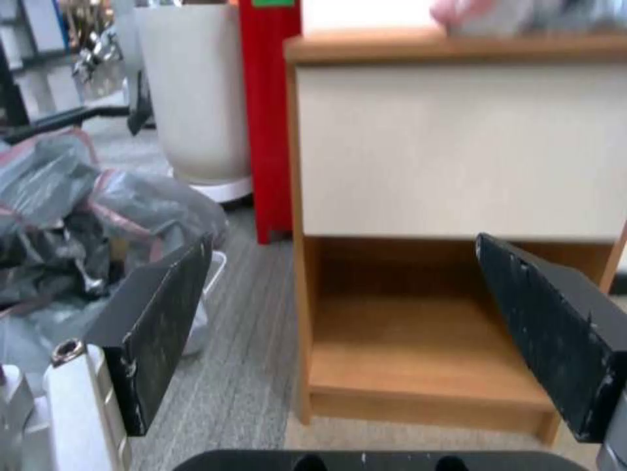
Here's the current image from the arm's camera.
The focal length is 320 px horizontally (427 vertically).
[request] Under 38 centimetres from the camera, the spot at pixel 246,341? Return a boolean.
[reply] False
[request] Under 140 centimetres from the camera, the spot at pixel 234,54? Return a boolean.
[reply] True
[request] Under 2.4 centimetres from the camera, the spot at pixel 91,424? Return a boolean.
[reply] False
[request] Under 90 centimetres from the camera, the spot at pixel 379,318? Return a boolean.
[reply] True
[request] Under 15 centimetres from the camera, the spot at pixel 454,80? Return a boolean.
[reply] False
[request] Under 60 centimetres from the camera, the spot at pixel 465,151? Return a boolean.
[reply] True
